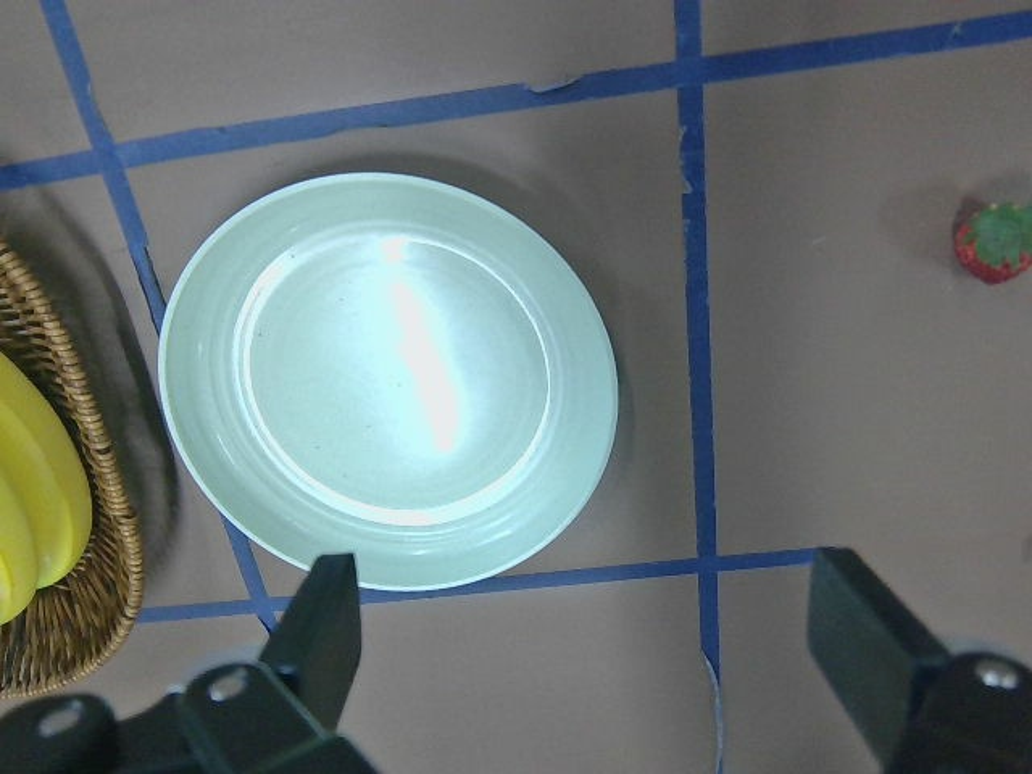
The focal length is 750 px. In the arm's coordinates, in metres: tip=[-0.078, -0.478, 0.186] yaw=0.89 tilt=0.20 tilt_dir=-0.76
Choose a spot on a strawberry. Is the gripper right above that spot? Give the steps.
Strawberry: at (994, 237)
Going straight down, the gripper lands at: (570, 318)
Error right in the image: about 0.163 m
Error up in the image: about 0.032 m
Image right, in the arm's axes = (cos(yaw), sin(yaw)) = (cos(0.89), sin(0.89)) = (0.629, 0.777)
Image up, in the arm's axes = (-sin(yaw), cos(yaw)) = (-0.777, 0.629)
Move = error right * image right + error up * image up = 0.163 * (0.629, 0.777) + 0.032 * (-0.777, 0.629) = (0.078, 0.147) m
New position = tip + move = (-0.078, -0.478) + (0.078, 0.147) = (0.000, -0.331) m
Distance to move = sqrt(0.078^2 + 0.147^2) = 0.166 m
Lined up (within 0.02 m)? 0.166 >= 0.02, so no
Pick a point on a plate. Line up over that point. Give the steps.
Plate: at (389, 371)
Going straight down, the gripper lands at: (570, 318)
Error right in the image: about -0.081 m
Error up in the image: about -0.028 m
Image right, in the arm's axes = (cos(yaw), sin(yaw)) = (cos(0.89), sin(0.89)) = (0.629, 0.777)
Image up, in the arm's axes = (-sin(yaw), cos(yaw)) = (-0.777, 0.629)
Move = error right * image right + error up * image up = -0.081 * (0.629, 0.777) + (-0.028) * (-0.777, 0.629) = (-0.029, -0.081) m
New position = tip + move = (-0.078, -0.478) + (-0.029, -0.081) = (-0.107, -0.559) m
Distance to move = sqrt((-0.029)^2 + (-0.081)^2) = 0.086 m
Lined up to begin with (within 0.02 m)? 0.086 >= 0.02, so no
